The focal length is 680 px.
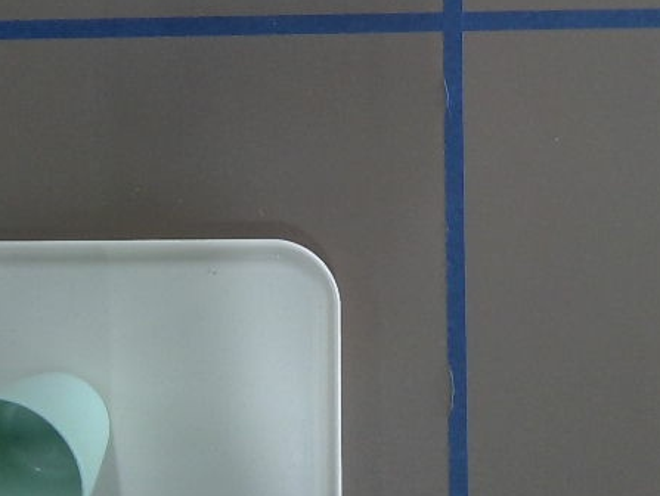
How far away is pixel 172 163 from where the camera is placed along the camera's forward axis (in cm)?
34.9

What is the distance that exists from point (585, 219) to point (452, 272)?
0.075 m

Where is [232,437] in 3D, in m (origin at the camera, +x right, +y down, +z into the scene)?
(-0.051, 0.099, 0.356)

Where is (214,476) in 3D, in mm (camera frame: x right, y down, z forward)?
(-60, 119, 356)

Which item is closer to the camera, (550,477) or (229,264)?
(229,264)

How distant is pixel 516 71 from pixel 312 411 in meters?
0.206

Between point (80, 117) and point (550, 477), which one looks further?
point (550, 477)

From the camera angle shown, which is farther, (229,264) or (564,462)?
(564,462)

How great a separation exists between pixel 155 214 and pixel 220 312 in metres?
0.061

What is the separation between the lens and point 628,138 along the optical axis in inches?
14.42

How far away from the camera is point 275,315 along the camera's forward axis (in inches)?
13.94

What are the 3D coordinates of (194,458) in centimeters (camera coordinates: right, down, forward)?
(-7.1, 11.0, 35.5)

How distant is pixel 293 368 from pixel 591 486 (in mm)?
171

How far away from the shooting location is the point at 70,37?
13.41 inches

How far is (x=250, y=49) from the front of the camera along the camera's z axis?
34.8cm

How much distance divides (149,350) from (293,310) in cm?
7.7

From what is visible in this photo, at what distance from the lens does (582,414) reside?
37.3 cm

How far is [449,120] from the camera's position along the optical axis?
0.359m

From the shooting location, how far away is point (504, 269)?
1.199ft

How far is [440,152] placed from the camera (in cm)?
35.9

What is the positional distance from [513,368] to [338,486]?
110mm
